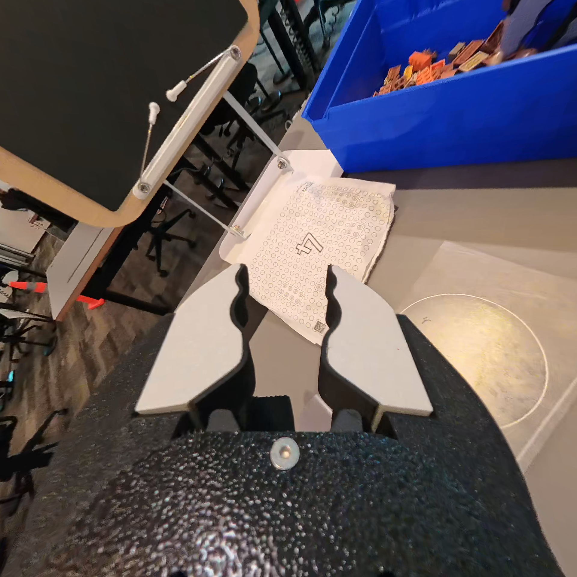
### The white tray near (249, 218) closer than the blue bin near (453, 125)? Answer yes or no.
no

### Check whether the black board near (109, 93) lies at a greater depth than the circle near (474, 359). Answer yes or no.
yes

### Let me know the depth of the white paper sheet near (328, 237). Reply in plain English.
Its depth is about 29.0 centimeters.

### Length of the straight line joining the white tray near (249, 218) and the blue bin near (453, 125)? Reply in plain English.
That's roughly 29.3 centimeters.

